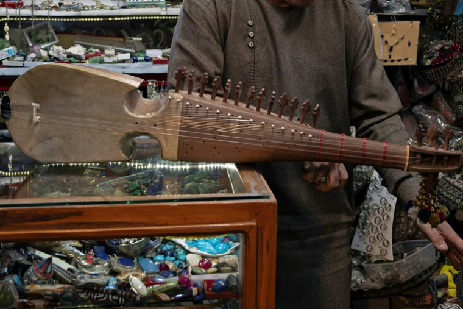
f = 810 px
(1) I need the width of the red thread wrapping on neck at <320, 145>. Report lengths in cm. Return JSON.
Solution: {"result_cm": 0.4}
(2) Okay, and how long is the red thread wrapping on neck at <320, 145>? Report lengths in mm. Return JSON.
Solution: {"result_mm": 57}
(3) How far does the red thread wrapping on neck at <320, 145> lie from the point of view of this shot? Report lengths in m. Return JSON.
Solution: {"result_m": 1.455}
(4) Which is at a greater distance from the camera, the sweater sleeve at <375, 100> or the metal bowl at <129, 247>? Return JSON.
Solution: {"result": "sweater sleeve"}
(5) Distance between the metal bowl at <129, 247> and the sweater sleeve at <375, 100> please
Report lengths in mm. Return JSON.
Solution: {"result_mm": 630}
